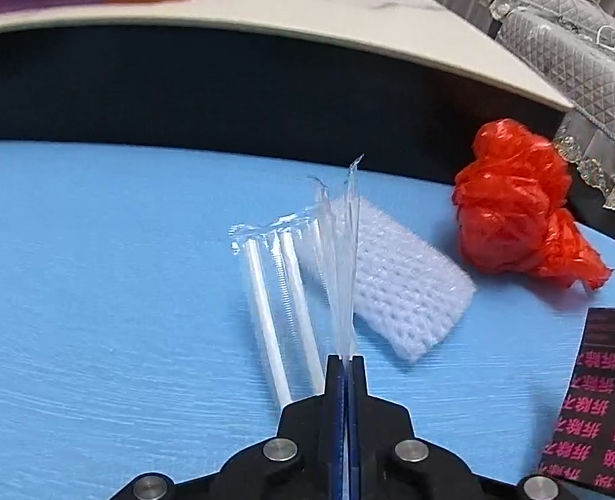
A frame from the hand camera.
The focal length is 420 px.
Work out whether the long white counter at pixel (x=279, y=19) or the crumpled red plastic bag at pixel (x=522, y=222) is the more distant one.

the long white counter

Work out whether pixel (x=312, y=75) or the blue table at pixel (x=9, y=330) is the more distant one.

pixel (x=312, y=75)

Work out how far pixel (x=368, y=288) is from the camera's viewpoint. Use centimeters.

approx. 19.7 cm

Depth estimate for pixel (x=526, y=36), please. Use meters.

approx. 1.127 m

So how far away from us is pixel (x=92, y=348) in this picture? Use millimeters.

approx. 166 mm

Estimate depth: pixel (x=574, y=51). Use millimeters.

approx. 880 mm

